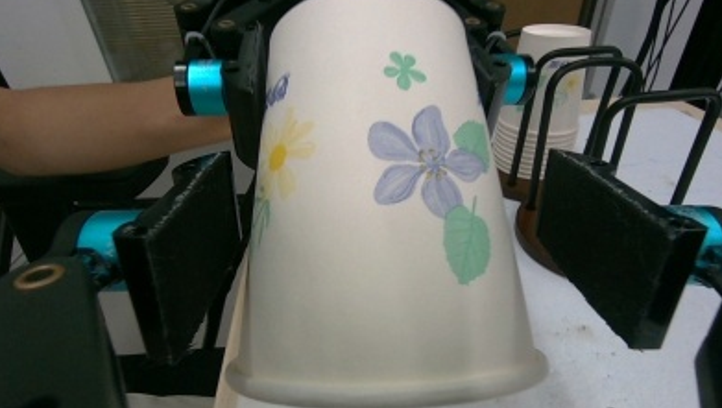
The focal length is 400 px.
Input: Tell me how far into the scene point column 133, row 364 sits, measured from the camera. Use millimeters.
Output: Point column 133, row 364 sits about 477 millimeters away.
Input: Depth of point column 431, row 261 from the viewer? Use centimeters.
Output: Somewhere near 7.0 centimeters.
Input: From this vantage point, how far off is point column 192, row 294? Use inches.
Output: Depth: 3.1 inches.
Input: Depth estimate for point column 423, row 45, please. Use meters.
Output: The depth is 0.087 meters.
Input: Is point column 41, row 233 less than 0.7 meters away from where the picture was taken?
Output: yes
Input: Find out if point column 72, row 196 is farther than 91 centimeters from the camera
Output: no
